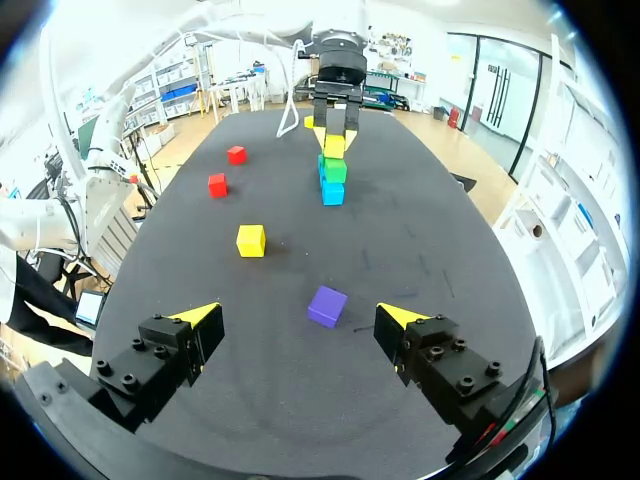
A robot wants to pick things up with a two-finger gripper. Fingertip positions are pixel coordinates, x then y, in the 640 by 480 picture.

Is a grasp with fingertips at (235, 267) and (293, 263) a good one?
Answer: No

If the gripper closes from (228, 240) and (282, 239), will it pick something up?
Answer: Yes

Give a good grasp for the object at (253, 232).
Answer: [[234, 245], [273, 245]]

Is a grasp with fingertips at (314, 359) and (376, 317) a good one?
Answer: No

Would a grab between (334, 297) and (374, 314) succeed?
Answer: No

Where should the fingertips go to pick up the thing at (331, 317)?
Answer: [[305, 300], [349, 320]]

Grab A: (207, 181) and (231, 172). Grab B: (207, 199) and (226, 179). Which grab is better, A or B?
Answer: B

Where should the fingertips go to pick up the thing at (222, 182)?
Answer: [[207, 191], [233, 186]]

